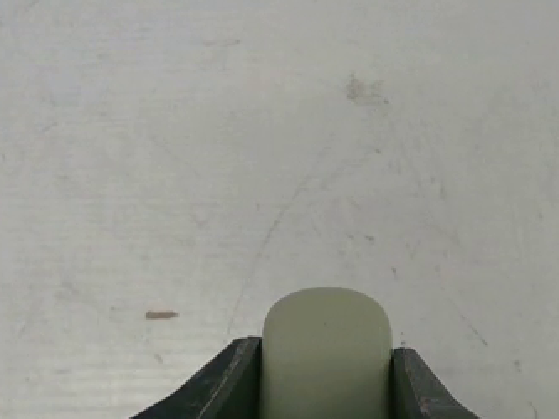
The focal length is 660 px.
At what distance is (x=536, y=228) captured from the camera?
27.7 cm

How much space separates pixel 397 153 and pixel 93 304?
0.140m

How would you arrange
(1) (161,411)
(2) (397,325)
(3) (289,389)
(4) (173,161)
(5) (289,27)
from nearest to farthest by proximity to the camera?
1. (1) (161,411)
2. (3) (289,389)
3. (2) (397,325)
4. (4) (173,161)
5. (5) (289,27)

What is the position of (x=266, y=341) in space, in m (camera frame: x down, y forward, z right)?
(0.028, 0.137, -0.003)

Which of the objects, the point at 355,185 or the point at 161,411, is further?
the point at 355,185

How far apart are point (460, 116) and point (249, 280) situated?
119mm

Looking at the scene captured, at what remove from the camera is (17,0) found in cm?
30.8

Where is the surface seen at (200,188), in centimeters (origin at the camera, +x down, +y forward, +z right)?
(-0.8, 28.2, -3.2)

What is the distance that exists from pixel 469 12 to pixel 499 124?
0.057m

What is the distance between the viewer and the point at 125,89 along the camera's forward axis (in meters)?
0.295

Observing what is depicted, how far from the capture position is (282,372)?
0.432 feet

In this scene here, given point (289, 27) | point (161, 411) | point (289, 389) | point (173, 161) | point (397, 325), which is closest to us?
point (161, 411)

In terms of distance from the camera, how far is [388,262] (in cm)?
27.2

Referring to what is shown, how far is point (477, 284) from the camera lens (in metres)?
0.269

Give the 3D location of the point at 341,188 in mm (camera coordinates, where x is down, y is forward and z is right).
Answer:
(-9, 282, 27)

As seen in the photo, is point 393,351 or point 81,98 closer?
point 393,351

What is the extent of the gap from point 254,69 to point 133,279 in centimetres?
10.5

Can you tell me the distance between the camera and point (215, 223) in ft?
0.909

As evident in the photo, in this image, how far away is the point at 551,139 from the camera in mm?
290

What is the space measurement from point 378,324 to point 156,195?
164 mm

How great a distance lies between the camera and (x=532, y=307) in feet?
0.874

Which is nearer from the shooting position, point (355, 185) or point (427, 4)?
point (355, 185)

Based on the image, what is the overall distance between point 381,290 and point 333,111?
0.082 m
